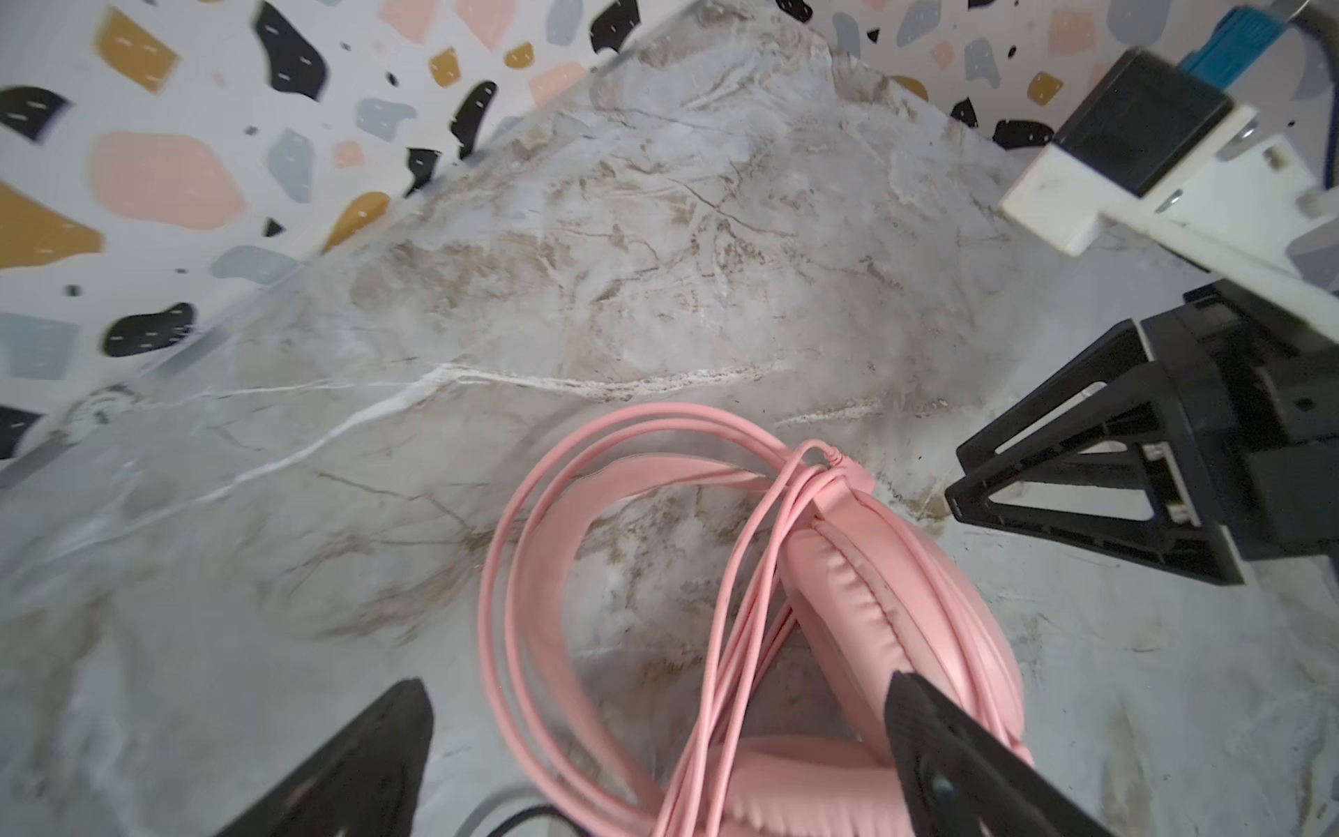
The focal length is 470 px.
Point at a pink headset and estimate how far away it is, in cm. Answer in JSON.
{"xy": [886, 608], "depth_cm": 15.7}
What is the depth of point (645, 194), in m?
0.337
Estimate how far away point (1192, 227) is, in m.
0.134
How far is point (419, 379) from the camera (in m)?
0.284
